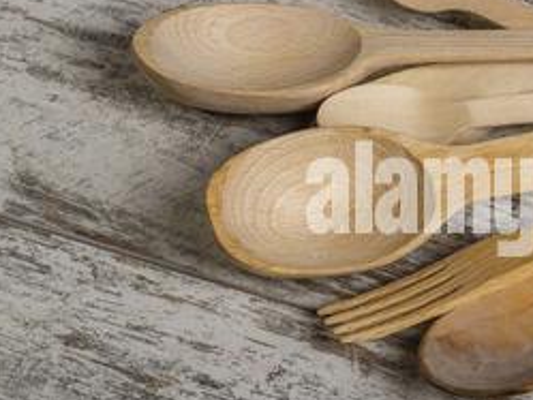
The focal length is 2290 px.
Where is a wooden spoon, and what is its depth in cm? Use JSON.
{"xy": [352, 50], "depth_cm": 86.8}
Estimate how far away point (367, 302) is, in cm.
79.3
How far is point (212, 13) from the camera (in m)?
0.873
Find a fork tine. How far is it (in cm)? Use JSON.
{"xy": [399, 317], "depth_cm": 78.4}
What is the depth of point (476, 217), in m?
0.825
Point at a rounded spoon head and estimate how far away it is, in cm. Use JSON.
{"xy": [247, 56], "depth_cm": 86.5}
